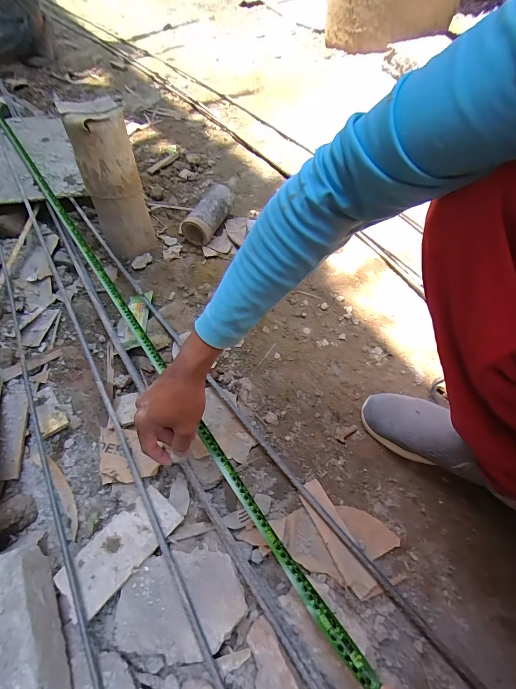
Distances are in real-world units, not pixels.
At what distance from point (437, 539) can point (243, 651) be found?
0.966 feet

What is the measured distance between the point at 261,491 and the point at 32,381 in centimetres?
48.3

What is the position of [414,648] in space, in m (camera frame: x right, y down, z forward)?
(0.192, 0.371, 0.396)

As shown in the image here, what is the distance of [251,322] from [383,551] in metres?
0.370

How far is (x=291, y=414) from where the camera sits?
0.582 m

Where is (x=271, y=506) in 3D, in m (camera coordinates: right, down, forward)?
(0.021, 0.245, 0.495)

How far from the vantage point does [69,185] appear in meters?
0.956

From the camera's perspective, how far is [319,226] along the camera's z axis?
31.4 centimetres

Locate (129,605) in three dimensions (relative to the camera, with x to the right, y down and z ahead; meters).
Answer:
(-0.160, 0.325, 0.402)

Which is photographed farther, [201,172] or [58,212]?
[201,172]

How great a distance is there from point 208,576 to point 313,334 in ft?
1.506

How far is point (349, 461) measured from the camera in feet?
1.732

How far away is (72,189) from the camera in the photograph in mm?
947

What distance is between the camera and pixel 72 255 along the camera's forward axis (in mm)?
812

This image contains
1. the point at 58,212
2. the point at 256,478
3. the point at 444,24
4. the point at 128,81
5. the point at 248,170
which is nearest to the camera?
the point at 256,478

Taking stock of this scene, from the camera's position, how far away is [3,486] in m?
0.511

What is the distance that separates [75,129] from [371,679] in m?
0.914

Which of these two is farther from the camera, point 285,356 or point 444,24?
point 444,24

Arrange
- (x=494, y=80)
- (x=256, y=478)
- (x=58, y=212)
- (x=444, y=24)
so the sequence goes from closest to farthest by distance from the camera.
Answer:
1. (x=494, y=80)
2. (x=256, y=478)
3. (x=58, y=212)
4. (x=444, y=24)

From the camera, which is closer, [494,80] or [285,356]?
[494,80]

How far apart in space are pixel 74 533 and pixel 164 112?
1612 mm

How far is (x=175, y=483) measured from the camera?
509mm

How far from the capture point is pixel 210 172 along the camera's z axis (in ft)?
3.757
